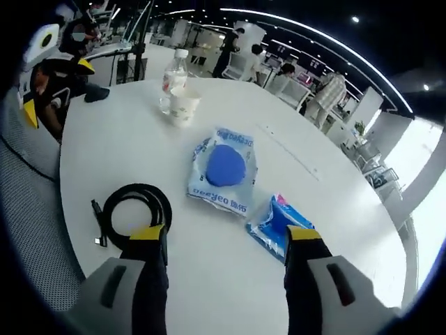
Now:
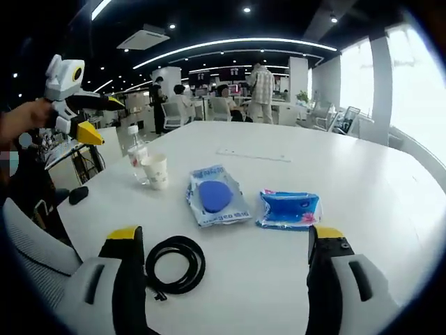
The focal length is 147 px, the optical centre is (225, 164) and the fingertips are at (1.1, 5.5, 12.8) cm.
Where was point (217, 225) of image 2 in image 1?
[206, 203]
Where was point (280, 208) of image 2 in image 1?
[280, 226]
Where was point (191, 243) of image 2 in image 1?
[165, 205]
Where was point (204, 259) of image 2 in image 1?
[168, 230]
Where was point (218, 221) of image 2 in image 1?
[209, 199]
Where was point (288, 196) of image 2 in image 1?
[297, 220]
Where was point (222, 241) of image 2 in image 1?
[201, 222]
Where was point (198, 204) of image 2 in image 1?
[202, 165]
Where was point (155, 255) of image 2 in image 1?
[122, 195]
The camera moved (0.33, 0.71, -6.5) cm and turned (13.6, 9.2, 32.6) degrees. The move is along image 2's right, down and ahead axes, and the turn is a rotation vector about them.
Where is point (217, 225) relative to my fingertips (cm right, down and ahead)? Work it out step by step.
Same point in image 1: (206, 203)
Lens distortion: too large to triangulate
Estimated depth ≈ 27.6 cm
Right of the camera ≈ -1.5 cm
Down from the camera ≈ 12.2 cm
Offset = (right, down, depth) - fingertips = (-1.5, 12.2, 27.6) - (1.1, 5.5, 12.8) = (-2.6, 6.7, 14.8) cm
Between the fingers? no
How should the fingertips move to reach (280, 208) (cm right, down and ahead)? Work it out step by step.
Same point in image 1: (280, 226)
Lens distortion: too large to triangulate
Estimated depth ≈ 27.5 cm
Right of the camera ≈ 11.2 cm
Down from the camera ≈ 8.9 cm
Offset = (right, down, depth) - fingertips = (11.2, 8.9, 27.5) - (1.1, 5.5, 12.8) = (10.1, 3.4, 14.7) cm
Between the fingers? no
